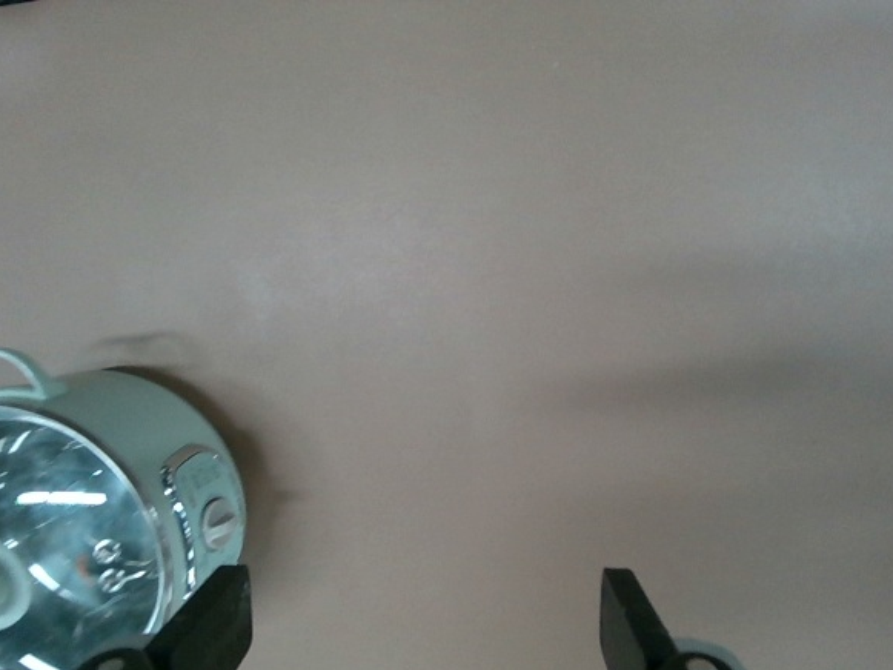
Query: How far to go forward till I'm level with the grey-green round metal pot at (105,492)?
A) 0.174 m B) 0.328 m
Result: B
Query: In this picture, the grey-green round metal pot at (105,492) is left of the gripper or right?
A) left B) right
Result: A
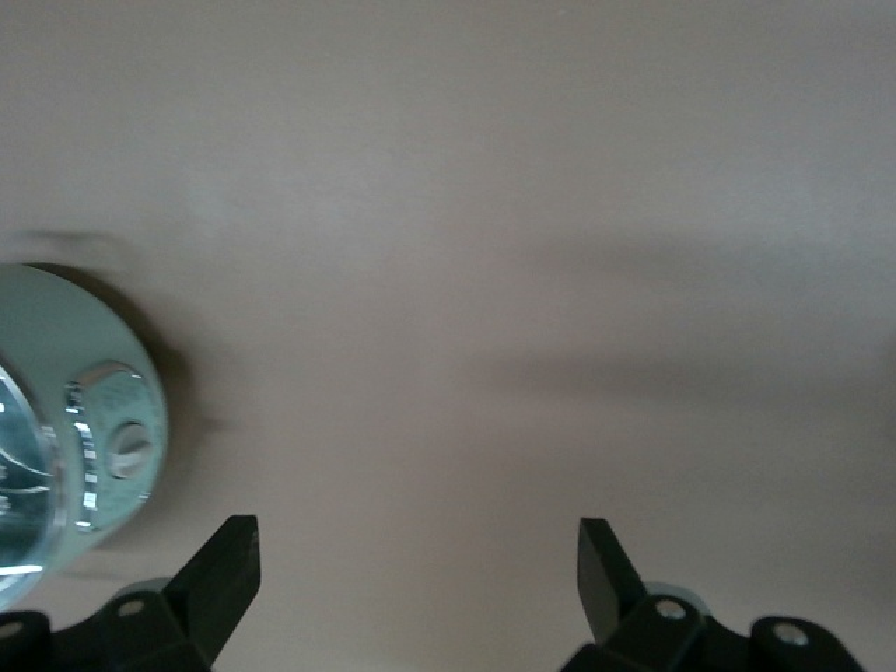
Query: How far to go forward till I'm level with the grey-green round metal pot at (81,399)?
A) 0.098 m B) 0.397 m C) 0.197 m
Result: C
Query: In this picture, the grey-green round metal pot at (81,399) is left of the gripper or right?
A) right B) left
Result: B
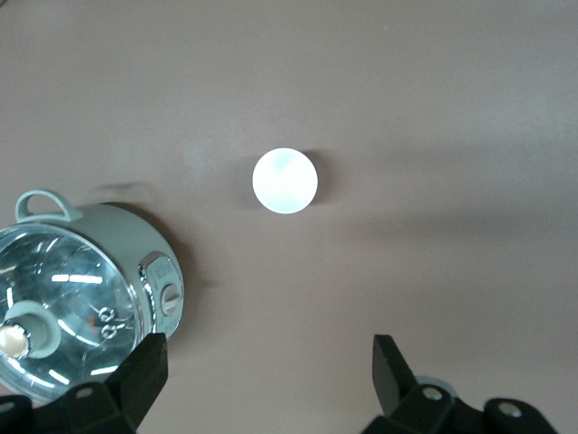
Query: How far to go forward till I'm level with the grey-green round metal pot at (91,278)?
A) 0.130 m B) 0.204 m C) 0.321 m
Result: C
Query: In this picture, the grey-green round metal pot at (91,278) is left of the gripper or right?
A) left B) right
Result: A
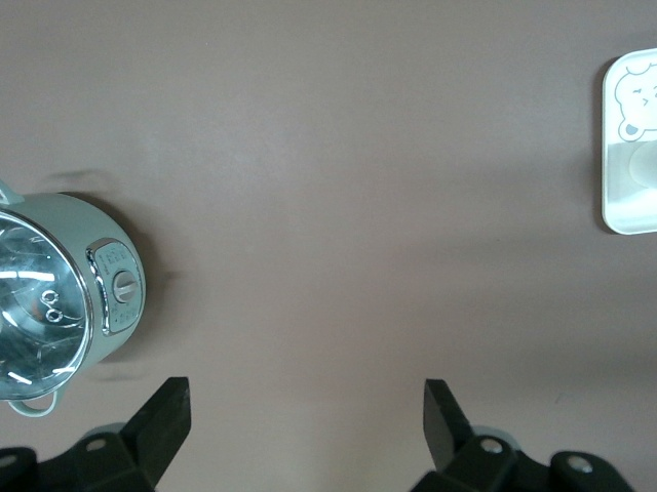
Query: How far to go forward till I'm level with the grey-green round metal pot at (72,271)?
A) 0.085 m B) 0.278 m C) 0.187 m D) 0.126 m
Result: B
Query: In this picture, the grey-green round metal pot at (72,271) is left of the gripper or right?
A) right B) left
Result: B
